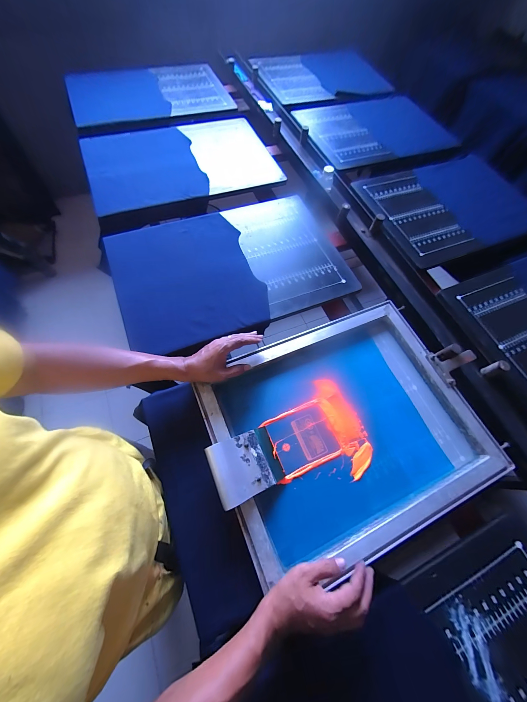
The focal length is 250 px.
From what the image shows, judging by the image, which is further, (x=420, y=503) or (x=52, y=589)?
(x=420, y=503)

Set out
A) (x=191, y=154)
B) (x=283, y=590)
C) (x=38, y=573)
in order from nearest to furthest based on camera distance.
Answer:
(x=38, y=573) → (x=283, y=590) → (x=191, y=154)

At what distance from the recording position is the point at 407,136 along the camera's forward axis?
0.966 meters

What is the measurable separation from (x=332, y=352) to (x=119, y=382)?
430 mm

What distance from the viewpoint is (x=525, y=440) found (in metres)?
0.526

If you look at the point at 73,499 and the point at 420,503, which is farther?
the point at 420,503

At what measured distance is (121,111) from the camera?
1.042 meters

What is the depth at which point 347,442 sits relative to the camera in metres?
0.500

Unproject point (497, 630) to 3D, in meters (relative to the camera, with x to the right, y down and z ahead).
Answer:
(0.372, 0.444, 0.398)

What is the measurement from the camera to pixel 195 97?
986 millimetres

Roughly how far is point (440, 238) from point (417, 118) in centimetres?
63.8

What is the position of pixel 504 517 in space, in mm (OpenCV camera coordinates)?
(445, 308, 462)

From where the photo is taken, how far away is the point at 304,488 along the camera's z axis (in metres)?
0.465

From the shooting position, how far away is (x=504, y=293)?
0.687 m

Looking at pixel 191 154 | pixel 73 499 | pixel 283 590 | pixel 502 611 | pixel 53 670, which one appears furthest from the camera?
pixel 191 154

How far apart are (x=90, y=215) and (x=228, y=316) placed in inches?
67.04

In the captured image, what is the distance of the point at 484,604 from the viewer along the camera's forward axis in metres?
0.410

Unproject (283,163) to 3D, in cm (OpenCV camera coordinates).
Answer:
(6.9, -65.5, 87.3)

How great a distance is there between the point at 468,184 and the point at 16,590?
1.386 m

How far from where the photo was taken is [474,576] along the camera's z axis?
16.64 inches

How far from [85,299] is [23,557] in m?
1.693

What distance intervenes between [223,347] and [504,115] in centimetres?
161.9

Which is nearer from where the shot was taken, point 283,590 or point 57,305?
point 283,590
